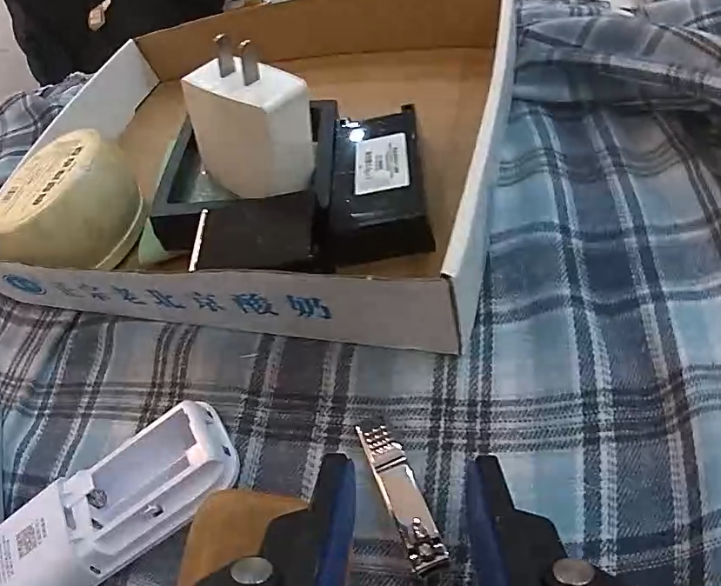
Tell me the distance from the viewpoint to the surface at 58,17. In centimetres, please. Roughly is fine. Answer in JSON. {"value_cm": 119}
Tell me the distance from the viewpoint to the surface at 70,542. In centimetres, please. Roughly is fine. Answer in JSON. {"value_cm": 13}
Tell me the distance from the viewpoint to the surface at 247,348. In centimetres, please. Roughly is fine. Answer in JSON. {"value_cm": 18}
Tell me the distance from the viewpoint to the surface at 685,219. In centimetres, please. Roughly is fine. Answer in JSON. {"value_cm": 17}
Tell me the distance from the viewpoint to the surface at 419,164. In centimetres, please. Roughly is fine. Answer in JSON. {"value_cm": 19}
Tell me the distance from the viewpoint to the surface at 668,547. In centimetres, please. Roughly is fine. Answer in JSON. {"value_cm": 11}
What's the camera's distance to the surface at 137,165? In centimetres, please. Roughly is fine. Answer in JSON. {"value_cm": 27}
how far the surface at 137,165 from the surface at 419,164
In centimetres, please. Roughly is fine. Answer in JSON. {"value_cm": 17}
